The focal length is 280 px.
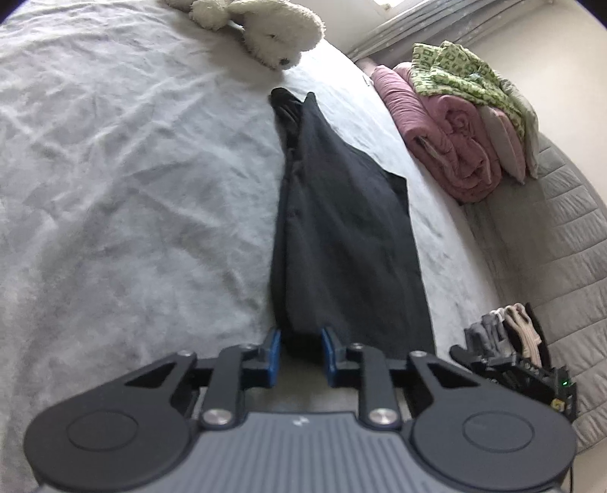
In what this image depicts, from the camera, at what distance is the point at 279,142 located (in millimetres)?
270

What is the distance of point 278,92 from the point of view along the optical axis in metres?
0.304

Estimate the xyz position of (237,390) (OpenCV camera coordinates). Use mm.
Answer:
(-17, 33, 71)

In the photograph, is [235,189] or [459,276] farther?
[459,276]

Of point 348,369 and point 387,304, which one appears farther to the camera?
point 387,304

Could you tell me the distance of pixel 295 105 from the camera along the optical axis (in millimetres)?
308

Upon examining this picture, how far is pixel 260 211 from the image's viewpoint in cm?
20.4

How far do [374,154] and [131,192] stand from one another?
0.471 metres

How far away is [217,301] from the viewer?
149 millimetres

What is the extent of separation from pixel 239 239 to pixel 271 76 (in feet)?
1.041

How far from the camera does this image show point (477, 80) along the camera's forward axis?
2.523 ft

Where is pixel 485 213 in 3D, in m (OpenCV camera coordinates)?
(0.790, -0.230, 1.011)

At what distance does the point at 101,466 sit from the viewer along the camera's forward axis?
3.5 cm

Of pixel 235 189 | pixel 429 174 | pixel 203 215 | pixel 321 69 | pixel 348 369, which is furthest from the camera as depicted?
pixel 429 174

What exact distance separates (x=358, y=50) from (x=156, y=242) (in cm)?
235.2

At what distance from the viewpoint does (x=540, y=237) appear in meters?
0.805

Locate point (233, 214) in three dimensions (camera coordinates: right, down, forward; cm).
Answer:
(-4.5, -3.5, 18.4)

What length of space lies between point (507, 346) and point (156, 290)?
21.22 inches

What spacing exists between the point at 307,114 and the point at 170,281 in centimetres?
24.1

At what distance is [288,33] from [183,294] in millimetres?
414

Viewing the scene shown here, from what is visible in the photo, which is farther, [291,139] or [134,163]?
[291,139]

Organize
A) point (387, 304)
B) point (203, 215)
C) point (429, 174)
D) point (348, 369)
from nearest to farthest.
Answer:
point (348, 369) → point (203, 215) → point (387, 304) → point (429, 174)

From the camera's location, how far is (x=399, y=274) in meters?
0.289
